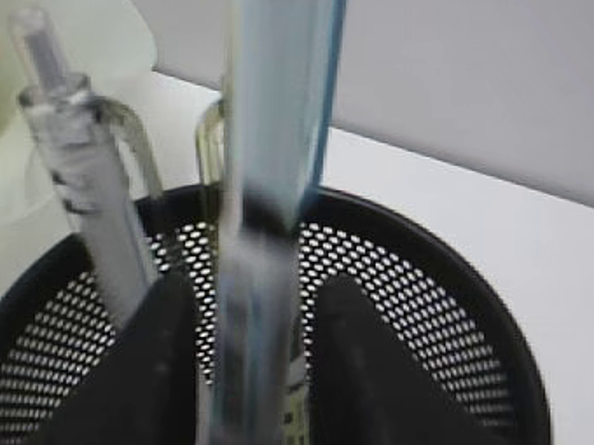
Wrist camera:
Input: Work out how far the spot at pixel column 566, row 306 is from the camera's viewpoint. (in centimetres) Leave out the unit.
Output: 25.4
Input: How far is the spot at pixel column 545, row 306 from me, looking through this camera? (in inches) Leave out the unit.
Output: 10.0
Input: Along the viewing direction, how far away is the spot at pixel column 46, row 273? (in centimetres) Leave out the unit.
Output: 13.7
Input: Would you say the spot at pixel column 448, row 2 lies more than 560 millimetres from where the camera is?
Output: No
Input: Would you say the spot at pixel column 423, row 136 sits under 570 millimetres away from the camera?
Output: Yes
